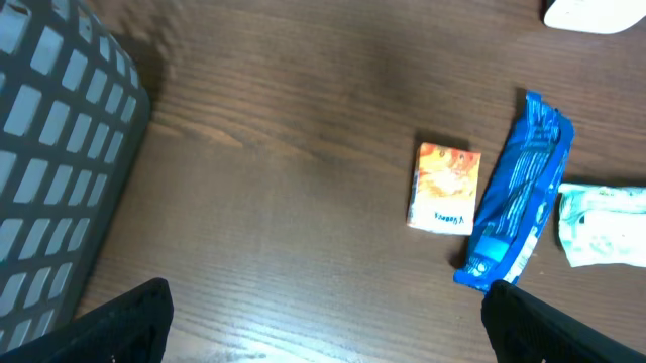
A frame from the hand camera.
| the orange packet at pixel (x=445, y=182) measured width (cm) | 5.4 |
| the orange packet at pixel (x=445, y=182) depth from viewpoint (cm) | 28.6 |
| object length the blue packet at pixel (x=519, y=198) (cm) | 17.7 |
